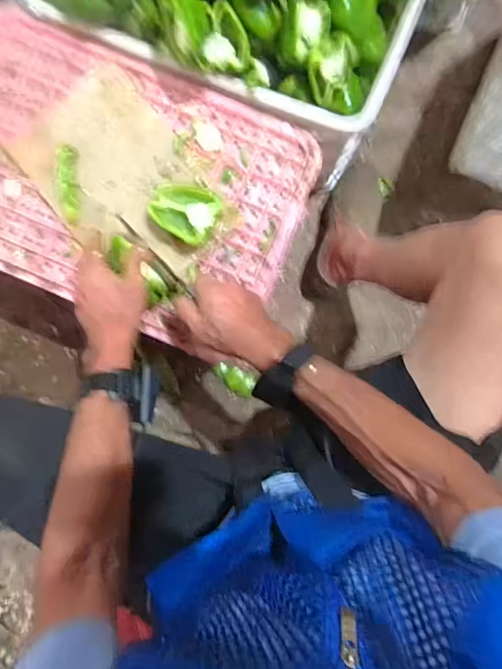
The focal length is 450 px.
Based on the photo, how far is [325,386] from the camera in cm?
44.6

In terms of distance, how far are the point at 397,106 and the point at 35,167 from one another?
28.74 inches

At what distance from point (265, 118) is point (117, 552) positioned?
55.8cm

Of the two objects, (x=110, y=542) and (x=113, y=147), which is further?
(x=113, y=147)

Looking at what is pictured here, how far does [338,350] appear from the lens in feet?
2.814

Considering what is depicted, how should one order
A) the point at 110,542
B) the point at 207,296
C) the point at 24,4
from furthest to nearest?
the point at 24,4 > the point at 207,296 > the point at 110,542

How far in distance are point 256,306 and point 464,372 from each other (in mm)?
232

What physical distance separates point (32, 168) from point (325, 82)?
1.365 feet

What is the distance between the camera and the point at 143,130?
61.7 centimetres

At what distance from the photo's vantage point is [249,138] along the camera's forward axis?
0.618 metres

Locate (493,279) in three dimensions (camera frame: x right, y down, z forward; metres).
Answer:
(0.221, -0.051, 0.400)

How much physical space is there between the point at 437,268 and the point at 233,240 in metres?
0.273

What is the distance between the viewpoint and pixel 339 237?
2.575 feet

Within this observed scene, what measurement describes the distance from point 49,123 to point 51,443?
0.430 meters

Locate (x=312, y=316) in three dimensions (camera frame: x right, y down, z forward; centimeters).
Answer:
(12.1, -3.7, 87.5)

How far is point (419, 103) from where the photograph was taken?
90.0cm

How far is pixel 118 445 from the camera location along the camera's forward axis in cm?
46.1

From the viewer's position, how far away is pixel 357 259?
0.742m

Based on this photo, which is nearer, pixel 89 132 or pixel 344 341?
pixel 89 132

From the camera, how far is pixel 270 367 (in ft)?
1.565

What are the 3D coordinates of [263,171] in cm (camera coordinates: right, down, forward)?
(1.7, -22.9, 61.9)

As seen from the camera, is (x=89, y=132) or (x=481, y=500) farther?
(x=89, y=132)

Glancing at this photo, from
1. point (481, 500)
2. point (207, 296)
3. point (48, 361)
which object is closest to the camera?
point (481, 500)
